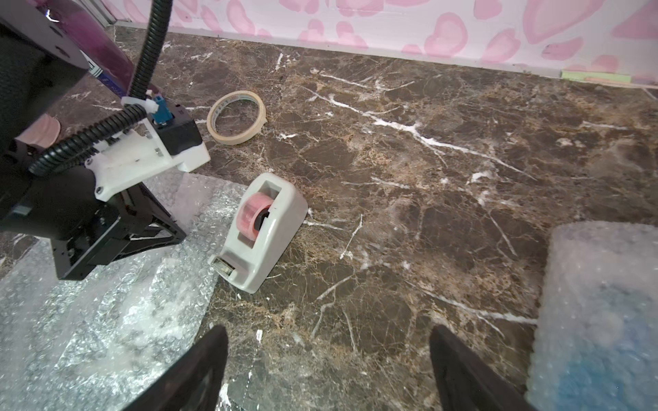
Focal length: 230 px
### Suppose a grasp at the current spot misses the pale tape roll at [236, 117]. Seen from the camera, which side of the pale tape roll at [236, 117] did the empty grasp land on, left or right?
right

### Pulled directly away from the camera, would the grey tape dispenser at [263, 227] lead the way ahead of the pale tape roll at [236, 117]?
no

